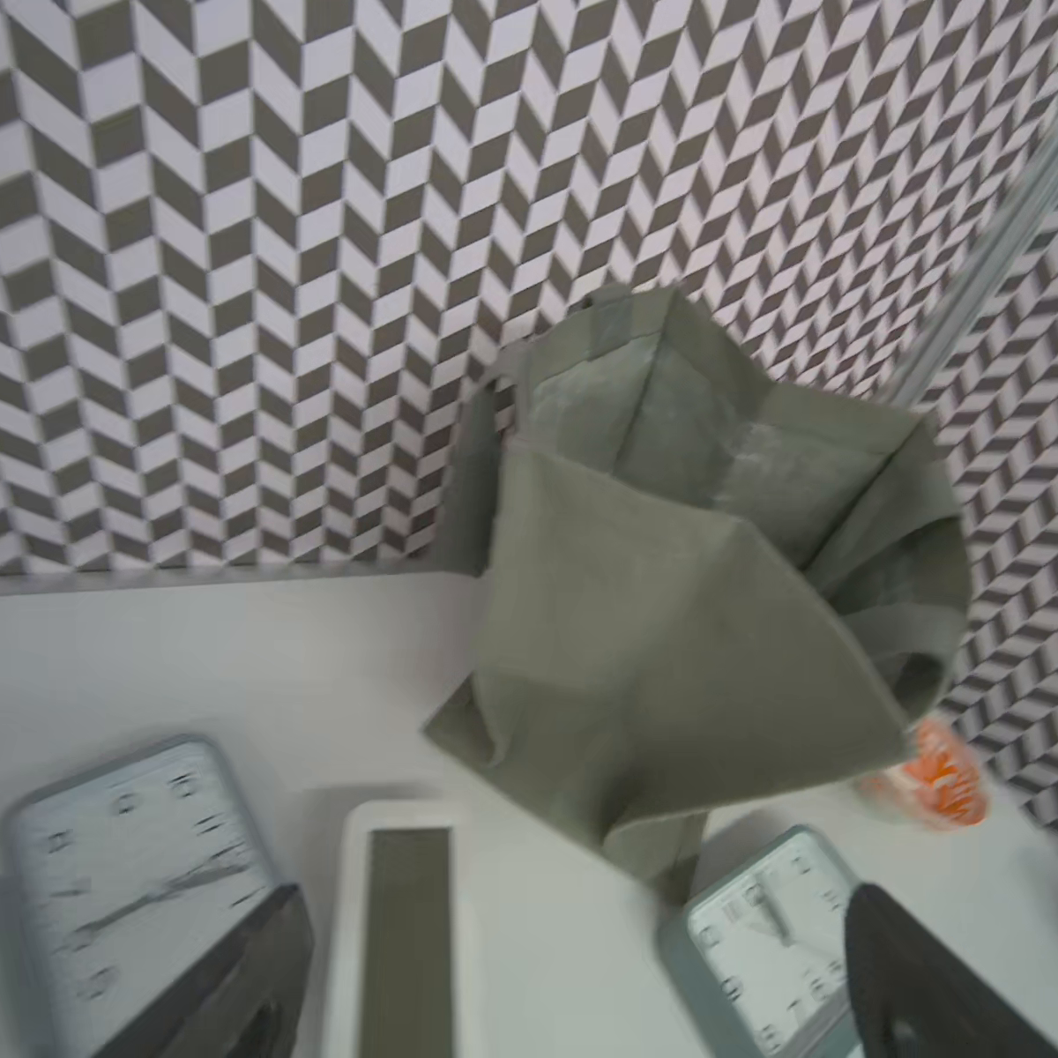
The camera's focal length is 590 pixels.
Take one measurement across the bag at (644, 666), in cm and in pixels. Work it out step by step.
Real size ≈ 31.4 cm
Endpoints: (561, 830), (788, 384)
Size in the image = √((788 − 561)² + (830 − 384)²) = 500 px
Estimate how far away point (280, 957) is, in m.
0.08
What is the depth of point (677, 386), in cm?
40.5
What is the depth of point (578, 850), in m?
0.41
